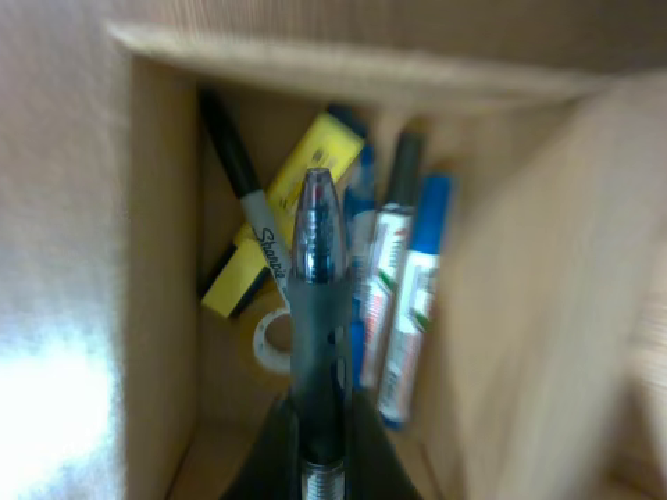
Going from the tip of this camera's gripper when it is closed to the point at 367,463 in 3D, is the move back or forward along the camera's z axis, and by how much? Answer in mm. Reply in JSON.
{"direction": "back", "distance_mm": 30}

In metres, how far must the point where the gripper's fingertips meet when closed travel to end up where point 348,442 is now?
0.019

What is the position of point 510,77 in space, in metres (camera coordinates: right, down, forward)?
(0.089, -0.087, 0.227)

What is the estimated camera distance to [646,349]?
0.262 m

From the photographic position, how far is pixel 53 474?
270 mm

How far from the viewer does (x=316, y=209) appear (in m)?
0.076

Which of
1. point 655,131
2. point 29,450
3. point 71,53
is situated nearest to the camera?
point 71,53

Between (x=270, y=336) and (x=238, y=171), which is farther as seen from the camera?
(x=270, y=336)

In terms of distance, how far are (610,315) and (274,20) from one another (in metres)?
0.241

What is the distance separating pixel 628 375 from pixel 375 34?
0.781 ft

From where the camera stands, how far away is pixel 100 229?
236 mm

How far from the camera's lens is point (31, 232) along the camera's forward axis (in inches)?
9.24

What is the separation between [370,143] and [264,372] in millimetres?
138

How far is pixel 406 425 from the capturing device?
0.870 feet

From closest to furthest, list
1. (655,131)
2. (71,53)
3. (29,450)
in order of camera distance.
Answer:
(71,53) → (655,131) → (29,450)

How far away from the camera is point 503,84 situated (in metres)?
0.228

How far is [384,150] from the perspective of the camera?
0.754 feet

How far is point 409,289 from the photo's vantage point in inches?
9.63

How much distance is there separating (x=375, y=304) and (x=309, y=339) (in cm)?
16.3

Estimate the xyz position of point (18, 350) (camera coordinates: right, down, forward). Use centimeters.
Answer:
(-17.9, 5.7, 25.0)

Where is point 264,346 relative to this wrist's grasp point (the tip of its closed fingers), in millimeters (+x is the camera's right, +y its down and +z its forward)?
(-35, 18, 148)

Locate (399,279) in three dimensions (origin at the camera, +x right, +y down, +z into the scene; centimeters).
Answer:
(3.5, 1.6, 24.3)

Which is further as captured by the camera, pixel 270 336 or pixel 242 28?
pixel 270 336

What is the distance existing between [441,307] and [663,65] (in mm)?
166

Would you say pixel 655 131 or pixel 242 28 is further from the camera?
pixel 655 131

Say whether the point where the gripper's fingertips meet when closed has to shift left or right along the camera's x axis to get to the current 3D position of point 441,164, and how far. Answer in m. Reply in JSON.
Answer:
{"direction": "right", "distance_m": 0.057}

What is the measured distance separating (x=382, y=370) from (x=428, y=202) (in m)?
0.097
